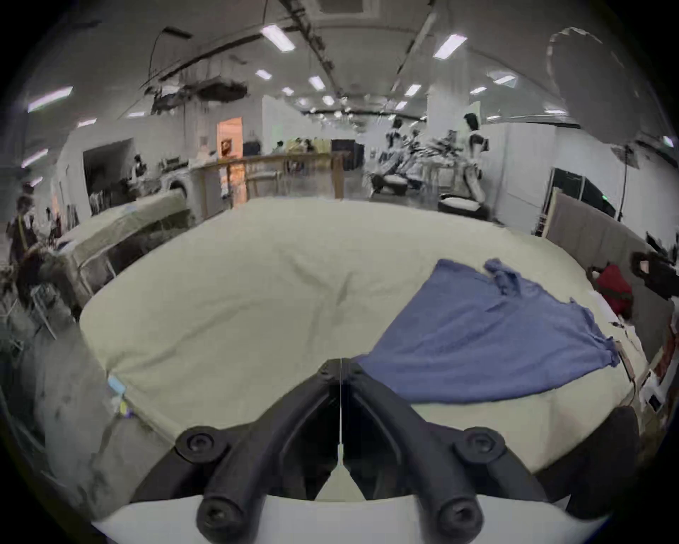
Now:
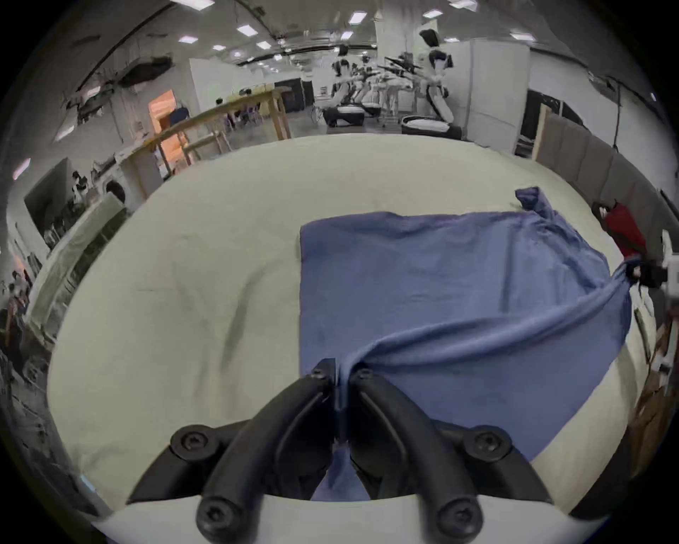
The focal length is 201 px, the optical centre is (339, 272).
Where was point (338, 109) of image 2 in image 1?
[386, 178]
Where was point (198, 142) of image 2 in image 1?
[260, 177]
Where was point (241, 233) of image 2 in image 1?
[337, 252]
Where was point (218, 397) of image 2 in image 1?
[332, 320]
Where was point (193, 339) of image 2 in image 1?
[313, 294]
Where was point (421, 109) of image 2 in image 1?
[458, 187]
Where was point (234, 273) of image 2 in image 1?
[338, 270]
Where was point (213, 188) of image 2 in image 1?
[302, 220]
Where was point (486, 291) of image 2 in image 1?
[477, 300]
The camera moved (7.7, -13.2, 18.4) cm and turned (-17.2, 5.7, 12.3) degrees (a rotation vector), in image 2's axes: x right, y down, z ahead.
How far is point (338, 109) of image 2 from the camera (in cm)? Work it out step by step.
Same point in image 1: (386, 178)
Lens distortion: too large to triangulate
Depth by eye ≈ 262.1 cm
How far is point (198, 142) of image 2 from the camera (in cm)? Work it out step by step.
Same point in image 1: (260, 177)
Lens distortion: too large to triangulate
Depth by eye ≈ 183.4 cm
